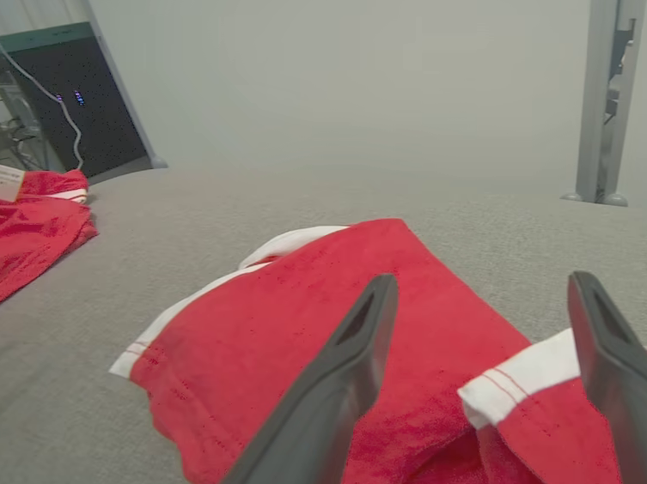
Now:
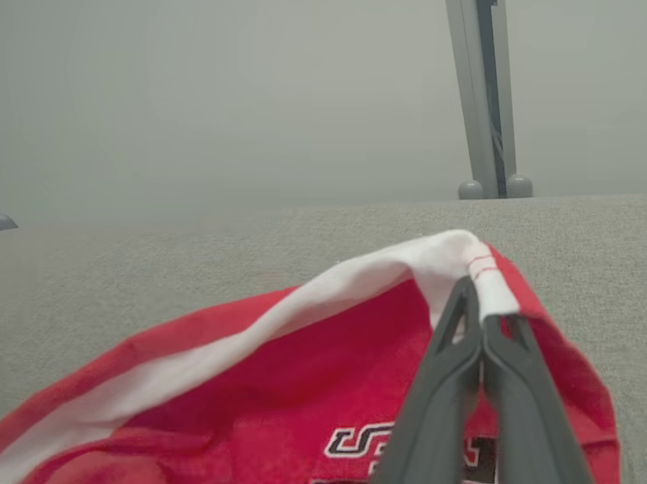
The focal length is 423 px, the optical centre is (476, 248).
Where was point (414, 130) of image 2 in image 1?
[533, 142]
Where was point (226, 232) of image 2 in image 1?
[402, 195]
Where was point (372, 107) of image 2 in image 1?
[501, 118]
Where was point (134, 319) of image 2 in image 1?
hidden
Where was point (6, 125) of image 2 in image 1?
[188, 85]
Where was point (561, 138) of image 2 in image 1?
out of view
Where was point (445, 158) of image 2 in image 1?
[554, 171]
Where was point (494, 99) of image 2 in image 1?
[610, 126]
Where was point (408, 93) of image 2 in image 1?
[535, 110]
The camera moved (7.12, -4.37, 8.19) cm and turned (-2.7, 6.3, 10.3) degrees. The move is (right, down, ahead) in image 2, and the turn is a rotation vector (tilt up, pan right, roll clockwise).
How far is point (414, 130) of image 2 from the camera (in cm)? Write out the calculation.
Same point in image 1: (533, 142)
Lens distortion: small
Without the rotation = (533, 142) rotated by (2.7, -6.3, -10.3) degrees = (465, 117)
Shift in x = 465 - 414 = 51 px
Pixels from centre = 465 - 476 = -11 px
Depth = (focal length * move right - pixels from centre * move ahead) / shift = (423 * 7.12 - (-11) * 8.19) / 51 = (3011.76 - (-90.09)) / 51 = 3101.85 / 51 = 60.8 cm
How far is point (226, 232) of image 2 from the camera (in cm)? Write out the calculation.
Same point in image 1: (402, 195)
Lens distortion: small
Without the rotation = (402, 195) rotated by (2.7, -6.3, -10.3) degrees = (342, 192)
Shift in x = 342 - 226 = 116 px
Pixels from centre = 342 - 476 = -134 px
Depth = (focal length * move right - pixels from centre * move ahead) / shift = (423 * 7.12 - (-134) * 8.19) / 116 = (3011.76 - (-1097.46)) / 116 = 4109.22 / 116 = 35.4 cm
